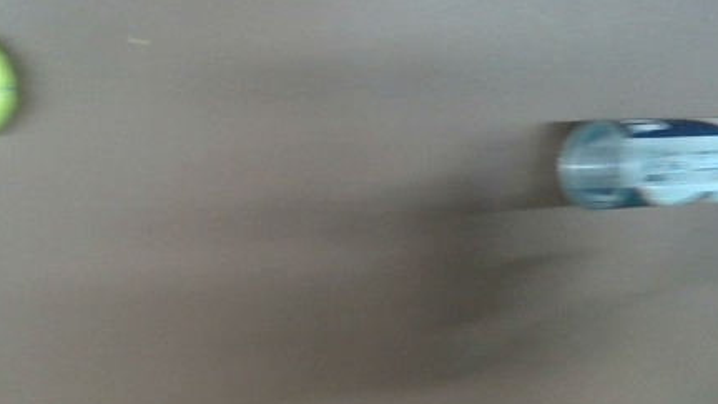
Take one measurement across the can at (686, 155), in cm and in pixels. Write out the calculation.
True span ≈ 6.8 cm
Edge pixels: (686, 120), (688, 201)
Span in the image = √((688 − 686)² + (201 − 120)²) = 81 px
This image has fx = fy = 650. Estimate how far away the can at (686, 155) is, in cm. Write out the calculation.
Distance = focal length × true span ÷ span in the image = 650 × 6.8 ÷ 81 = 54.6 cm
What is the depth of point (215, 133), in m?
0.480
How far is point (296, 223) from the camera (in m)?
0.522
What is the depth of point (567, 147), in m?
0.565
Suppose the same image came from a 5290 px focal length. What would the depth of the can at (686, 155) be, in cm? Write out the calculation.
Distance = focal length × true span ÷ span in the image = 5290 × 6.8 ÷ 81 = 444.1 cm
